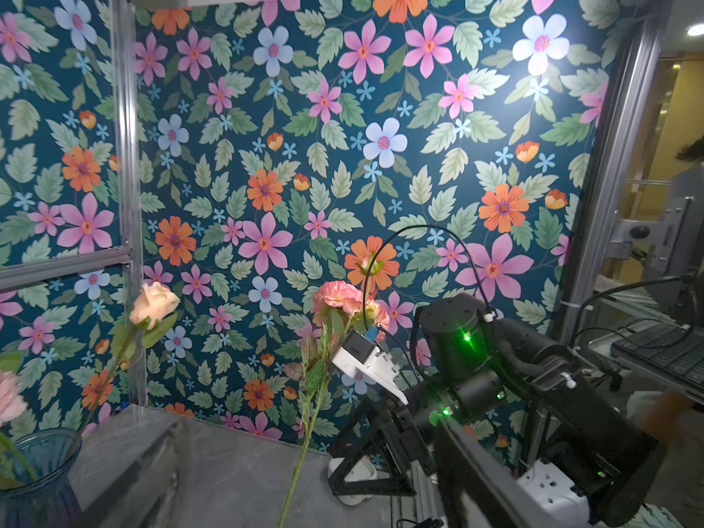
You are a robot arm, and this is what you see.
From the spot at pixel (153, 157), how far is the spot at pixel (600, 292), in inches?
39.5 inches
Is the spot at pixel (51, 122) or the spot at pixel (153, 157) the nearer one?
The spot at pixel (51, 122)
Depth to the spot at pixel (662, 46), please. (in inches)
21.4 inches
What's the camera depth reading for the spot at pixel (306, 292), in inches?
27.7 inches
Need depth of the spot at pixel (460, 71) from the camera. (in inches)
23.2 inches
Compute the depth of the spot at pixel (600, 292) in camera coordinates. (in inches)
24.1 inches
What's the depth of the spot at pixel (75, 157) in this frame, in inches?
22.1 inches
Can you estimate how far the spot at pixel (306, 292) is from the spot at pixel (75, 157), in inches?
22.3 inches
